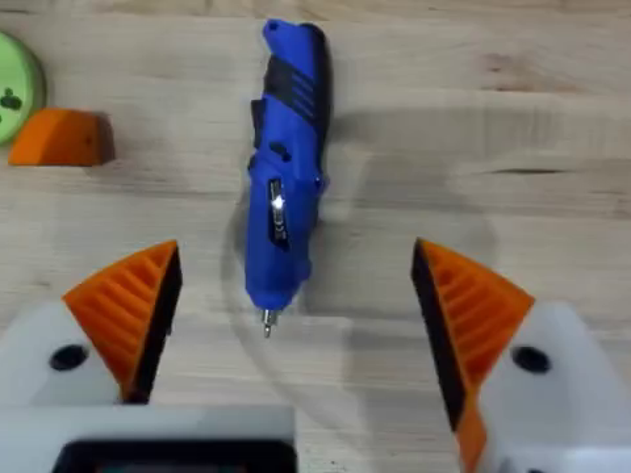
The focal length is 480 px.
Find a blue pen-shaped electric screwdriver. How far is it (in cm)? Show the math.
Pixel: (284, 171)
Opposite edges: (249, 176), (325, 182)
Apparent size = √((325 - 249)² + (182 - 176)²) = 76 px
Actual size ≈ 5.4 cm
Distance from the camera = focal length · actual size / apparent size = 480 · 5.4 / 76 = 34.1 cm
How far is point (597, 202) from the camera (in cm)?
36.3
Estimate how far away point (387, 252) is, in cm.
37.5
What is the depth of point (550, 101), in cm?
35.5
